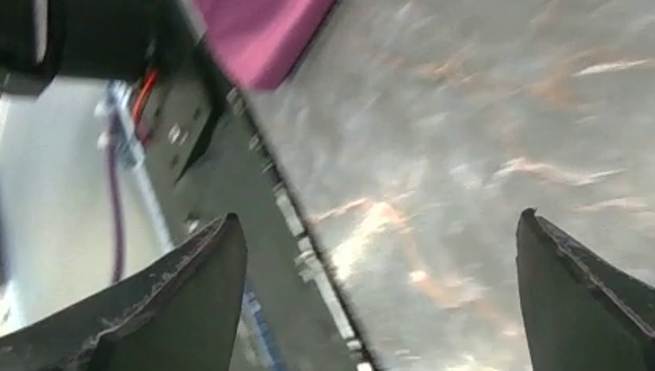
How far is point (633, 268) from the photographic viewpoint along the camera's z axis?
0.625ft

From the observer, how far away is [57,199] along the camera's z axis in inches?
25.14

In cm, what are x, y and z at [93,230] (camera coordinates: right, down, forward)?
(-18.5, 3.6, 56.1)

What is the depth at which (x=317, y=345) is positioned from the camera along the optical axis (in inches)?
12.52

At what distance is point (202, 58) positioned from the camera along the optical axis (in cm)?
40.5

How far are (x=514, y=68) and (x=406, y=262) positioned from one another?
0.294 ft

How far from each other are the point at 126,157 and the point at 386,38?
0.281 meters

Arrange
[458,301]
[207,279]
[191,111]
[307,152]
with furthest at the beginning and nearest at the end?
[191,111], [307,152], [458,301], [207,279]

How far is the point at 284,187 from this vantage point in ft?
1.116

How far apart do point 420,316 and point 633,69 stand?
124 millimetres

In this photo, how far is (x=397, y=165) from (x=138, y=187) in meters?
0.262

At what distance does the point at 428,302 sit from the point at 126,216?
0.304 meters

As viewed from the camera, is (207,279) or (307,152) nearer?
(207,279)

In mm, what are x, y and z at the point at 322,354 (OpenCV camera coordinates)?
(-2, 77, 315)

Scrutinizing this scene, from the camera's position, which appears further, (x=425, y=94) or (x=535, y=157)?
(x=425, y=94)

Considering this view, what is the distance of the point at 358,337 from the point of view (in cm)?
29.4

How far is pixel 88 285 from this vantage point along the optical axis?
0.572 metres

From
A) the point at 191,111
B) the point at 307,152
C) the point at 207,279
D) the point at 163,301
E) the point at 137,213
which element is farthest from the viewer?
the point at 137,213

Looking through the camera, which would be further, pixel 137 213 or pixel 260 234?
pixel 137 213

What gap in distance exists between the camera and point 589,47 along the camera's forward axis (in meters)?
0.200

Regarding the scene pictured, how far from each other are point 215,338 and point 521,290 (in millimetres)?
64

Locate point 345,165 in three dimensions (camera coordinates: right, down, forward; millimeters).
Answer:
(9, -9, 300)

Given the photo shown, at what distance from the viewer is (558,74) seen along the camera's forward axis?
0.209 metres
